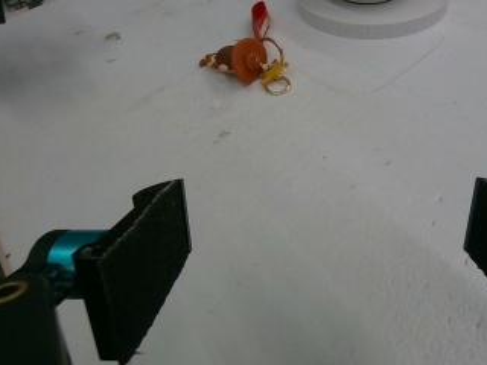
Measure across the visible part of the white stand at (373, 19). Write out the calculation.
True size ≈ 14.0 cm
Edges: (305, 19), (440, 19)
Size in the image = 440 − 305 = 135 px
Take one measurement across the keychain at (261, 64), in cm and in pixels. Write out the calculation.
True size ≈ 5.9 cm
Edges: (238, 41), (288, 90)
Size in the image = √((288 − 238)² + (90 − 41)²) = 70 px
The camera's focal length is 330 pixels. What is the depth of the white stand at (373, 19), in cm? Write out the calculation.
Depth = focal length × true size ÷ size in the image = 330 × 14.0 ÷ 135 = 34.2 cm
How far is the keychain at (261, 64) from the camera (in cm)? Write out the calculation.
Depth = focal length × true size ÷ size in the image = 330 × 5.9 ÷ 70 = 27.8 cm
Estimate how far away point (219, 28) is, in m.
0.375
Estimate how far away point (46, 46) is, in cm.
38.6
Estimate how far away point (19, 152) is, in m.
0.271
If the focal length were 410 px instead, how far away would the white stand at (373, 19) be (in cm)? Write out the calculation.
Depth = focal length × true size ÷ size in the image = 410 × 14.0 ÷ 135 = 42.5 cm
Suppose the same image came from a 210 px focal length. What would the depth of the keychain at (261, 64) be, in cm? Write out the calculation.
Depth = focal length × true size ÷ size in the image = 210 × 5.9 ÷ 70 = 17.7 cm
